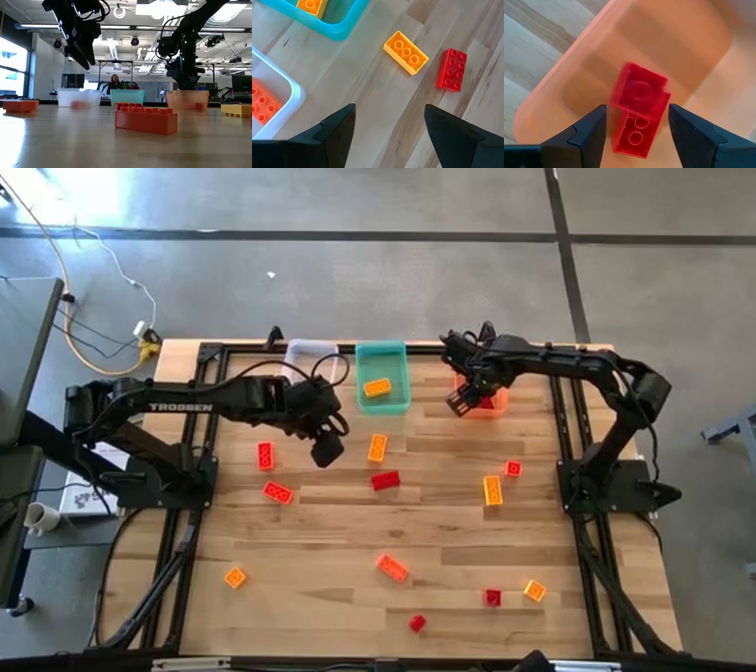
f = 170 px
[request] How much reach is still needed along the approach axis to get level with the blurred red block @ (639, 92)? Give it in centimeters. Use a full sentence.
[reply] Looking down the gripper's axis, the fingertips are behind the blurred red block @ (639, 92) by 2.3 cm.
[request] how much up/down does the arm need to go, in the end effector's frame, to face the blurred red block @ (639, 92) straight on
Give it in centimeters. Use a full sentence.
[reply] In gripper coordinates, the vertical delta from the gripper's pointing axis to the blurred red block @ (639, 92) is 0.3 cm up.
